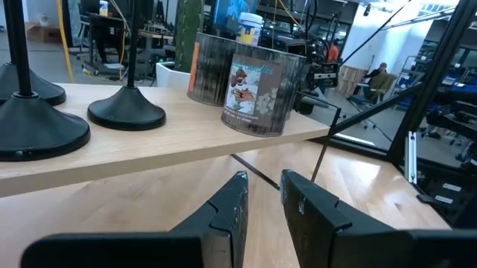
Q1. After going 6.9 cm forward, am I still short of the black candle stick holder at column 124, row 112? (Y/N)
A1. Y

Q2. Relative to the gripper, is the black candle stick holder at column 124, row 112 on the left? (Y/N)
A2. Y

